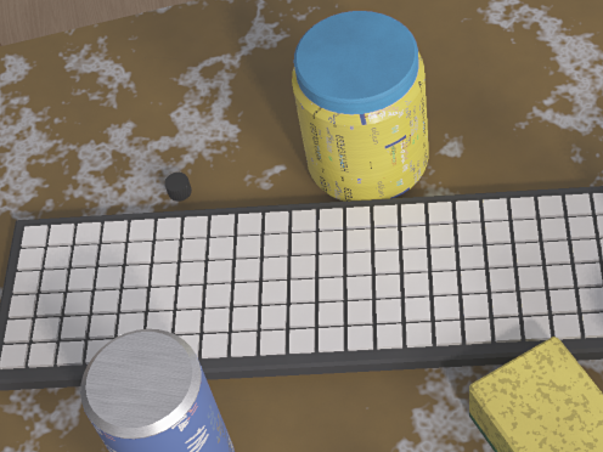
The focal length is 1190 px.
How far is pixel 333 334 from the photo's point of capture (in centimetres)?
77.0

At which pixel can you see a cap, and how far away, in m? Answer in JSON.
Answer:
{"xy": [178, 186], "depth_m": 0.860}

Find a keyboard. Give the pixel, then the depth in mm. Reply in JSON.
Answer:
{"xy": [328, 284], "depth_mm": 792}

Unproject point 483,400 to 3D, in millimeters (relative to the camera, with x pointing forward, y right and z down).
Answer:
(705, 109, 104)

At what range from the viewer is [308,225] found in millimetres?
822

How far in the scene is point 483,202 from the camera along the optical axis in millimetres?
815

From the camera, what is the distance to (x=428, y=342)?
75.9cm

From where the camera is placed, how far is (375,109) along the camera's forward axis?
76.2 cm

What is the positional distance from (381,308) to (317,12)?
0.966ft

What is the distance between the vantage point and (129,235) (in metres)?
0.836

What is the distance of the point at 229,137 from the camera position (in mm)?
897

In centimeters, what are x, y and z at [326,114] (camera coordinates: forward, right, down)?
(77.2, 1.6, -7.3)

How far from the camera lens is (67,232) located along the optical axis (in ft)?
2.766
